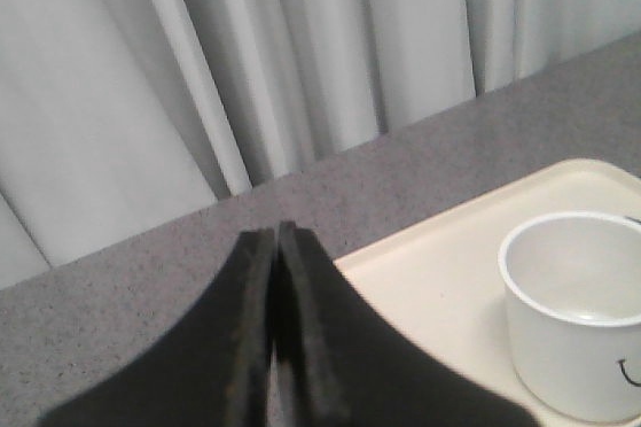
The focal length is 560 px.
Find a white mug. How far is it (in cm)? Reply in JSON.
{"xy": [568, 264], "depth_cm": 37.8}
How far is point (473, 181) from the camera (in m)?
0.562
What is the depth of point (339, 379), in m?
0.063
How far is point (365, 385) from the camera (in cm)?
6.2
